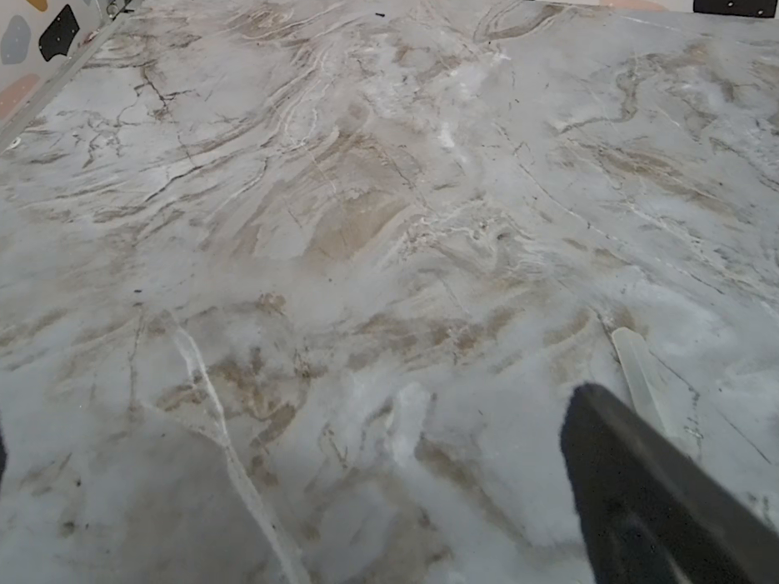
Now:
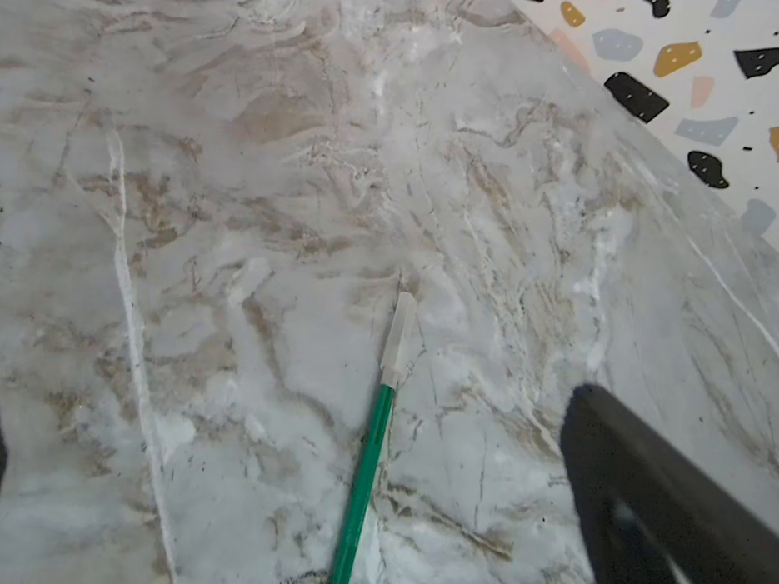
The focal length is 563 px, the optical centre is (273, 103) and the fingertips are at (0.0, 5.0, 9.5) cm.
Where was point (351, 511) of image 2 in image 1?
out of view
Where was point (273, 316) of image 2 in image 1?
[464, 451]
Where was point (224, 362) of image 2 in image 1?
[430, 550]
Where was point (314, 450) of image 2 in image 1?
out of view
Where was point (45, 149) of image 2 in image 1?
[110, 388]
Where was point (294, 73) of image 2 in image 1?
[349, 175]
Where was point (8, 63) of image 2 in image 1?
[49, 319]
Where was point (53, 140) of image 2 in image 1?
[116, 373]
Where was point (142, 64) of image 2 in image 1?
[187, 249]
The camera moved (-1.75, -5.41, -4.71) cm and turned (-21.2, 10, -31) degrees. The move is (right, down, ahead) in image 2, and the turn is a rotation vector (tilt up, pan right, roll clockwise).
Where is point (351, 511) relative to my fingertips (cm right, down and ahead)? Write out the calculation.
Same point in image 1: out of view, so can't triangulate
Depth ~ 25.7 cm
Right of the camera ~ 3.6 cm
Down from the camera ~ 17.4 cm
From the fingertips = (right, down, depth) - fingertips = (3.6, 17.4, 25.7) - (0.0, 5.0, 9.5) = (3.6, 12.4, 16.2) cm
Would the fingertips close on that exact spot? no
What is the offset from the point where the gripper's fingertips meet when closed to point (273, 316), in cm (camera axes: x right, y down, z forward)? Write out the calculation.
Same point in image 1: (464, 451)
Lens distortion: small
Corrected for the turn = (464, 451) rotated by (21.2, -10, 31) degrees = (222, 227)
Parallax in y = 227 - 316 = -89 px
Pixels from centre = 227 - 103 = 124 px
Depth = (focal length * move down - pixels from centre * move ahead) / parallax = (563 * (-5.41) - 124 * (-4.71)) / (-89) = (-3045.83 - (-584.04)) / (-89) = -2461.79 / (-89) = 27.7 cm
Right of the camera ~ 0.0 cm
Down from the camera ~ 9.8 cm
From the fingertips = (right, down, depth) - fingertips = (0.0, 9.8, 27.7) - (0.0, 5.0, 9.5) = (0.0, 4.8, 18.2) cm
Would the fingertips close on that exact spot? no
